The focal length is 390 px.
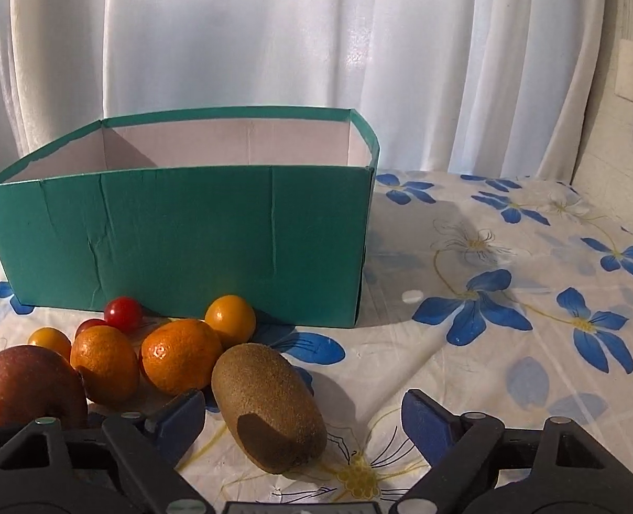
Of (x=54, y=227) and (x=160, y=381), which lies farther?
(x=54, y=227)

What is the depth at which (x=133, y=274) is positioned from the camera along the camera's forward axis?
0.23m

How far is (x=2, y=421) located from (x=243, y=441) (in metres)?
0.11

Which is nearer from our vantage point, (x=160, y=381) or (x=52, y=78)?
(x=160, y=381)

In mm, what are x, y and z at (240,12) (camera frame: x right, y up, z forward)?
(-90, 309, 416)

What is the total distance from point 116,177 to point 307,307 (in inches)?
5.48

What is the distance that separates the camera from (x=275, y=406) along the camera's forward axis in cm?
16.0

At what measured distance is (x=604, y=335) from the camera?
0.25 metres

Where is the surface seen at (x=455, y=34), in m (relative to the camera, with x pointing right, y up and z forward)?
(0.179, 0.293, 0.426)

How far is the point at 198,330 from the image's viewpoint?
0.634 feet

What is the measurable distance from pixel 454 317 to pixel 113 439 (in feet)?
0.79

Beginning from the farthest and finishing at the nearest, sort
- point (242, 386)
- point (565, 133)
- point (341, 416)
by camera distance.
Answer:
1. point (565, 133)
2. point (341, 416)
3. point (242, 386)

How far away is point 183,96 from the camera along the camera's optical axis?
0.46 m

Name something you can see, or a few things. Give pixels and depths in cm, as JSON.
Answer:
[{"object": "flowered cloth", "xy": [532, 315], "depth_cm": 27.1}, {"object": "kiwi", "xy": [268, 409], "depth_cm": 15.8}]

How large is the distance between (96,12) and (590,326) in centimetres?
64.7

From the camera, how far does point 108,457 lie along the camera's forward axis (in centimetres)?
7.1

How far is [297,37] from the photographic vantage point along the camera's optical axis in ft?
1.44

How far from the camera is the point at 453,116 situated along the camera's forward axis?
498 millimetres
